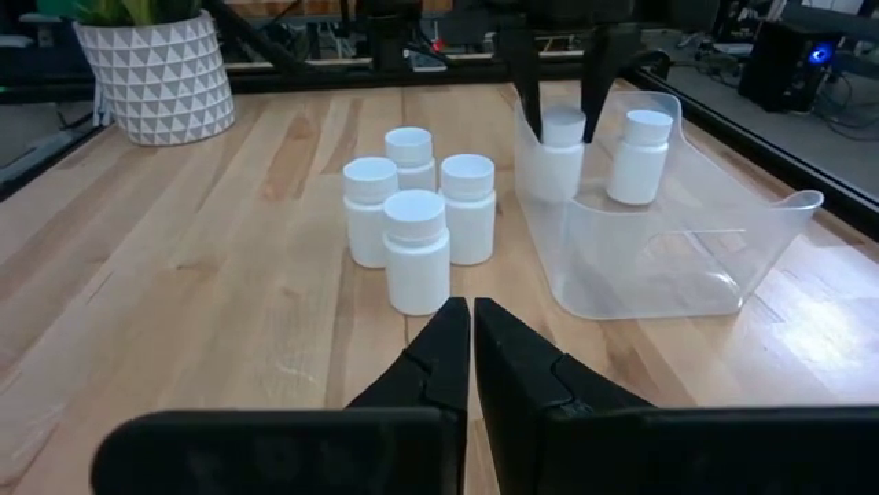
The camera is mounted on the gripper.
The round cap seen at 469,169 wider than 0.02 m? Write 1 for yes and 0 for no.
1
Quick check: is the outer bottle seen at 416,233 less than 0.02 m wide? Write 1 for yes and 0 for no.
0
